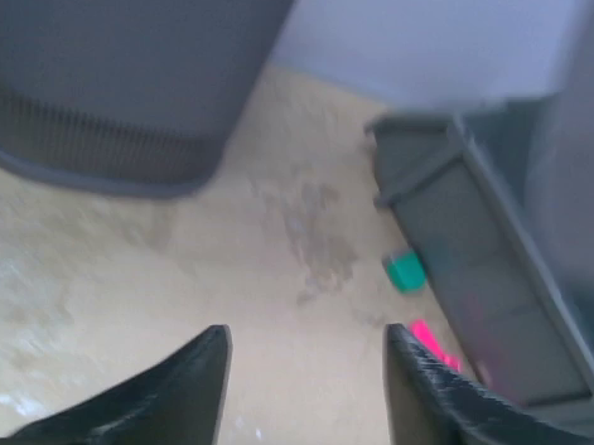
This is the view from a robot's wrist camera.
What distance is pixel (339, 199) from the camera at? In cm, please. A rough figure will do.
Its depth is about 63 cm.
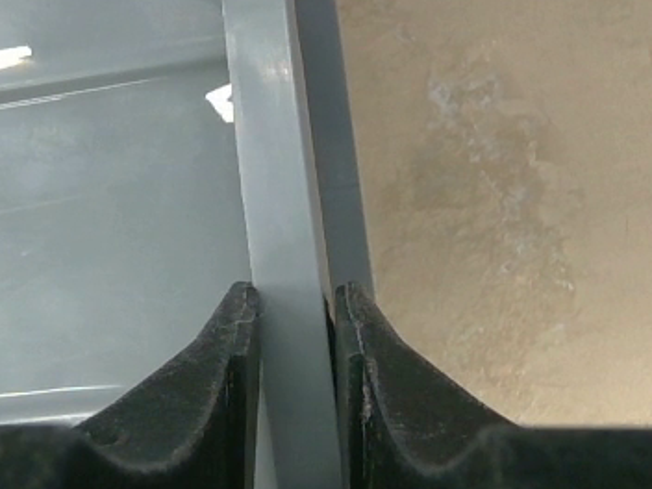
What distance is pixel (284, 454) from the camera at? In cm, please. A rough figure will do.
Its depth is about 13 cm.
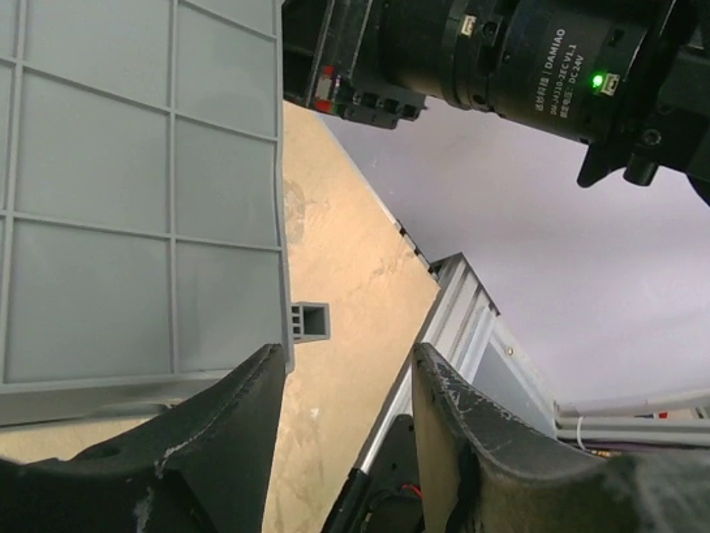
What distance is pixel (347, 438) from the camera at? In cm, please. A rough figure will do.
Its depth is about 43 cm.
